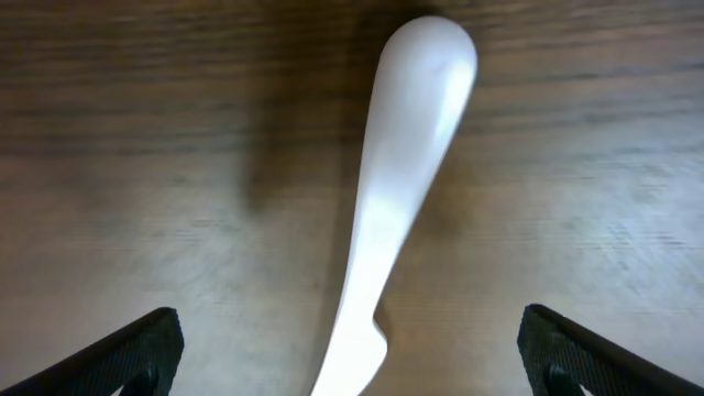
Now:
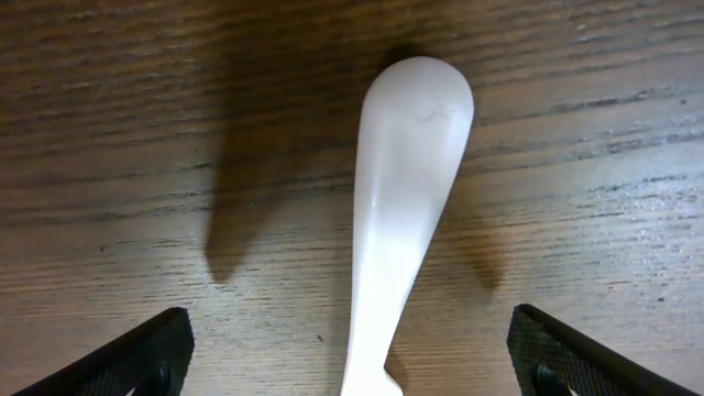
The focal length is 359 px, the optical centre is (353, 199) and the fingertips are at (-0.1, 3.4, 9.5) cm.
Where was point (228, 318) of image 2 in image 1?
[229, 260]
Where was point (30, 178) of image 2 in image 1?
[63, 106]
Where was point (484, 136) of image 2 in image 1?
[483, 99]
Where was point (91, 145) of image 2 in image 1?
[124, 78]
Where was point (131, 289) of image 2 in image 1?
[141, 228]
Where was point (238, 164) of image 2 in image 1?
[259, 107]
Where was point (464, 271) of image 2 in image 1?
[454, 227]
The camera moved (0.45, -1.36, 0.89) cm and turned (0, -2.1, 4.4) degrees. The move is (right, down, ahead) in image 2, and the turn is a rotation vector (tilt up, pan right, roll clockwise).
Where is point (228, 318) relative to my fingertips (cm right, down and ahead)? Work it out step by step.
Match in image 1: (229, 260)
Lens distortion: small
Corrected for the turn = (229, 260) rotated by (0, 2.1, -4.4) degrees = (248, 268)
Parallax in y = 268 - 318 = -50 px
Pixels from centre = 268 - 199 = 69 px
Depth = (focal length * move down - pixels from centre * move ahead) / parallax = (359 * (-1.36) - 69 * 0.89) / (-50) = (-488.24 - 61.41) / (-50) = -549.65 / (-50) = 11.0 cm
Right of the camera = (x - centre x) * depth / focal length = (228 - 353) * 11.0 / 359 = -3.8 cm
Down from the camera = (y - centre y) * depth / focal length = (318 - 199) * 11.0 / 359 = 3.6 cm
Offset = (right, down, depth) - fingertips = (-3.8, 3.6, 11.0) - (-0.1, 3.4, 9.5) = (-3.7, 0.2, 1.5) cm
Between the fingers? maybe
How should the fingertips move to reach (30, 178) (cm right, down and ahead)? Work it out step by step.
Match in image 1: (63, 106)
Lens distortion: small
Corrected for the turn = (63, 106) rotated by (0, 2.1, -4.4) degrees = (78, 130)
Parallax in x = 78 - 30 = 48 px
Pixels from centre = 78 - 353 = -275 px
Depth = (focal length * move right - pixels from centre * move ahead) / parallax = (359 * 0.45 - (-275) * 0.89) / 48 = (161.55 - (-244.75)) / 48 = 406.3 / 48 = 8.5 cm
Right of the camera ~ -7.8 cm
Down from the camera ~ -0.5 cm
Offset = (right, down, depth) - fingertips = (-7.8, -0.5, 8.5) - (-0.1, 3.4, 9.5) = (-7.7, -3.9, -1.0) cm
Between the fingers? no
